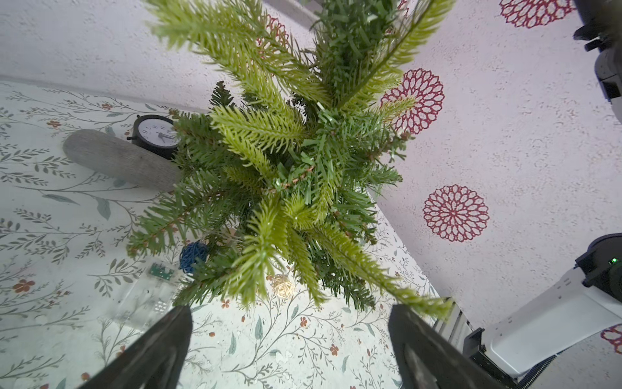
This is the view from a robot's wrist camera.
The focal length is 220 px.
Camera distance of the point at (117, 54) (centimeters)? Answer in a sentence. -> In camera coordinates, the point at (117, 54) has a depth of 43.2 cm.
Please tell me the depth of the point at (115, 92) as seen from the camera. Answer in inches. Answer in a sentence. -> The point at (115, 92) appears at a camera distance of 18.7 in.
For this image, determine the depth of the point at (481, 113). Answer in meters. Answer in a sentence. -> The depth of the point at (481, 113) is 0.652 m.
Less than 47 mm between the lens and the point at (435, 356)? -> No.
